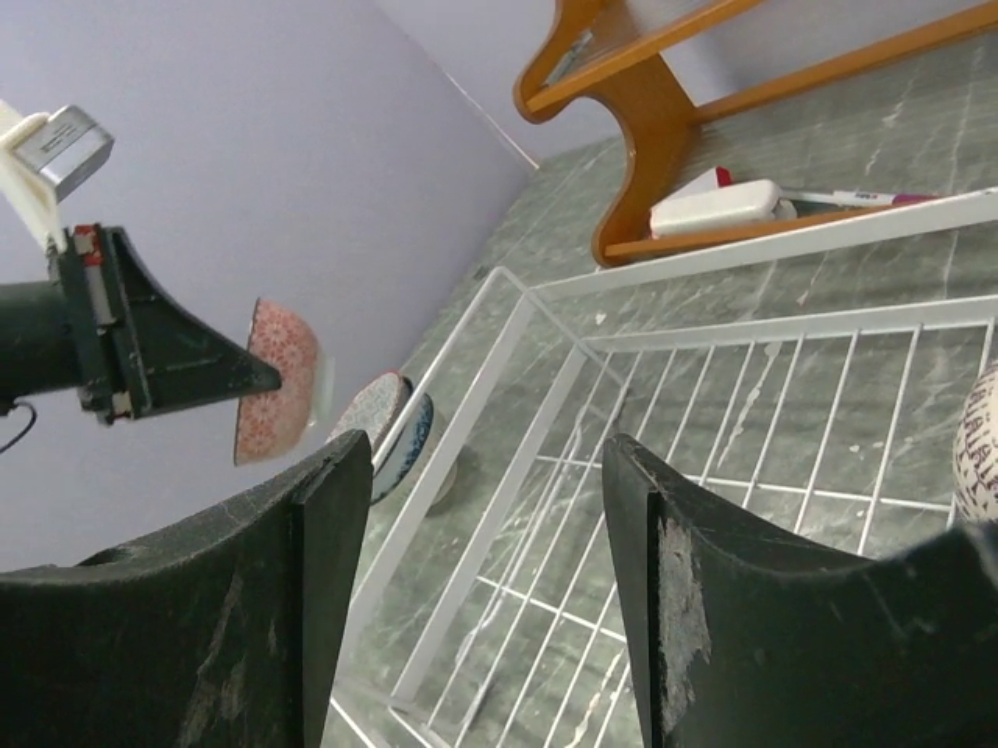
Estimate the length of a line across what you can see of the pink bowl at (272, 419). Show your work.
Real size ~ 9.7 cm
Edge pixels: (269, 458), (290, 312)
Size in pixels = sqrt((290 - 269)**2 + (458 - 312)**2) = 148 px
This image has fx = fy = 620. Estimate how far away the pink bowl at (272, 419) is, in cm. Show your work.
Distance = focal length * real size / size in pixels = 620 * 9.7 / 148 = 40.6 cm
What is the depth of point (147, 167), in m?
0.65
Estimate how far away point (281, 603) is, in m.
0.08
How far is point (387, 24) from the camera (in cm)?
76.9
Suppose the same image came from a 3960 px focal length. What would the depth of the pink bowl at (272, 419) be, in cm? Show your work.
Distance = focal length * real size / size in pixels = 3960 * 9.7 / 148 = 259.5 cm
